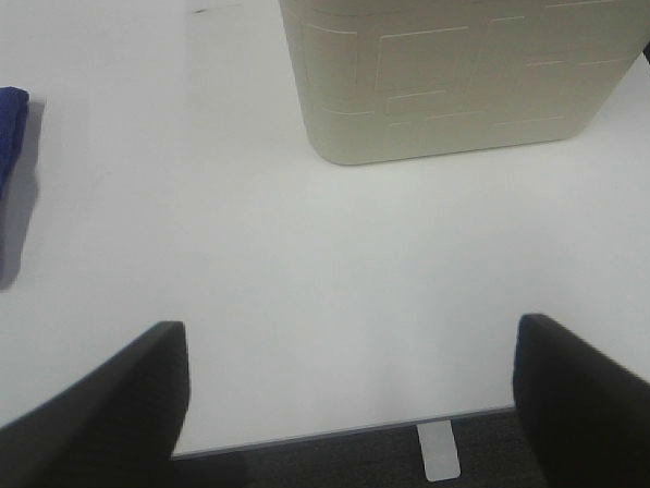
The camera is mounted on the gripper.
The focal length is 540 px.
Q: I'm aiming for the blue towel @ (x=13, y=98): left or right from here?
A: left
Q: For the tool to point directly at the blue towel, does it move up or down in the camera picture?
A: up
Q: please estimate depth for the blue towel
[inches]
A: 15.3
